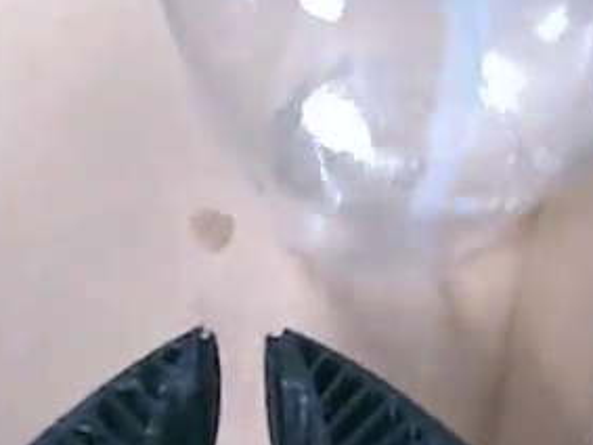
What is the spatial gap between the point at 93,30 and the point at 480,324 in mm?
79

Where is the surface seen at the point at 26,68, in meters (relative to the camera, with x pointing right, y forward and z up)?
(-0.045, 0.159, 0.026)

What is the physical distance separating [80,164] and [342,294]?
48mm

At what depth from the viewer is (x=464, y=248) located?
0.150 meters

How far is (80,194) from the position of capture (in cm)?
15.5

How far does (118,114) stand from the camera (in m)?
0.157

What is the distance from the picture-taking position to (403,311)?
0.149 metres

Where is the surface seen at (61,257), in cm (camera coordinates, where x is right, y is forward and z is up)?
(-3.8, 15.4, -0.6)

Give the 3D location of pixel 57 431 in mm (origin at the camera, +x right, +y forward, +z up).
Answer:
(-27, 106, -23)

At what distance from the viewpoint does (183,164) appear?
0.155 meters

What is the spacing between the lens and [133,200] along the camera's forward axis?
15.5 centimetres

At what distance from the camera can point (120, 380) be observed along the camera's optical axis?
0.380 feet

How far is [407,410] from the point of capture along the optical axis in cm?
11.2

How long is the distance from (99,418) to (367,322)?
0.053 m

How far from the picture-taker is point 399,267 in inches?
5.91

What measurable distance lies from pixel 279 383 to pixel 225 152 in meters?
0.048
